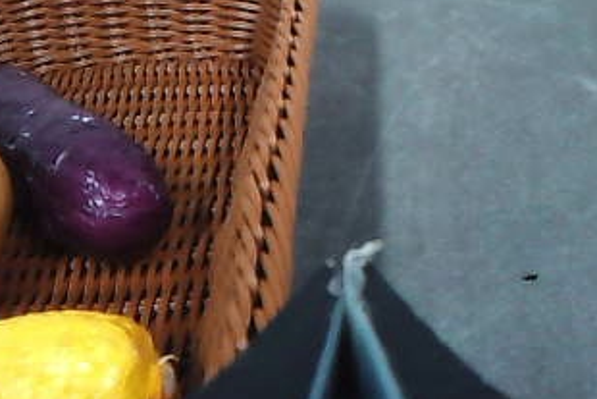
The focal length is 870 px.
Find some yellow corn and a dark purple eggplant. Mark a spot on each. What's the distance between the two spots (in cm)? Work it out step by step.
Yellow corn: at (52, 376), depth ≈ 20.5 cm
Dark purple eggplant: at (91, 184), depth ≈ 27.2 cm
Gap in the image plane ≈ 4.1 cm
Depth gap = 27.2 − 20.5 = 6.7 cm
Total distance = √(gap in the image plane² + depth gap²) = √(4.1² + 6.7²) = 7.9 cm
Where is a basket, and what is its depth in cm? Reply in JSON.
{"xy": [180, 33], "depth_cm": 40.3}
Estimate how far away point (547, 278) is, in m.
0.288
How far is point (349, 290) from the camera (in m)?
0.115
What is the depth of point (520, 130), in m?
0.357
